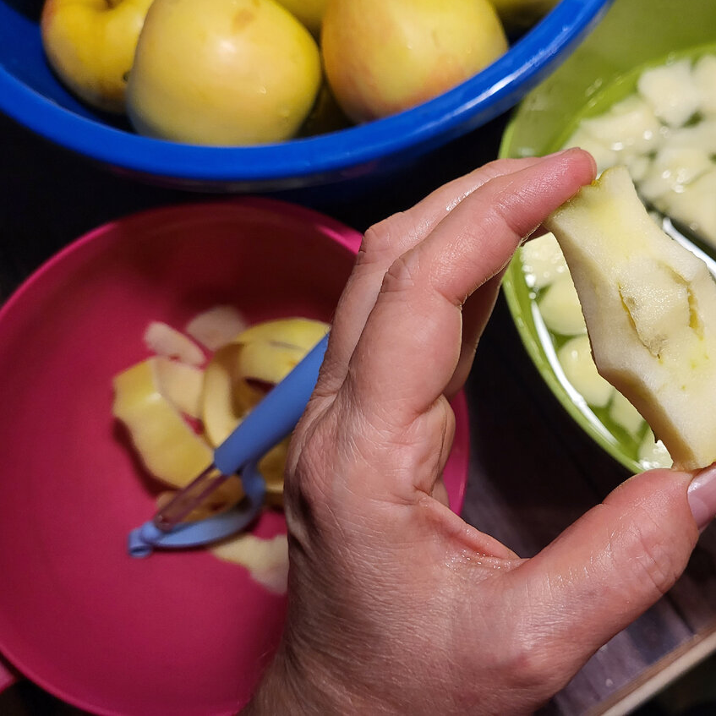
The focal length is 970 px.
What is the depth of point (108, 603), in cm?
35.5
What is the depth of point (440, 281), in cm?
24.0
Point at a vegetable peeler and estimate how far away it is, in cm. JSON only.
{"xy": [233, 463], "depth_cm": 33.2}
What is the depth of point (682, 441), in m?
0.255
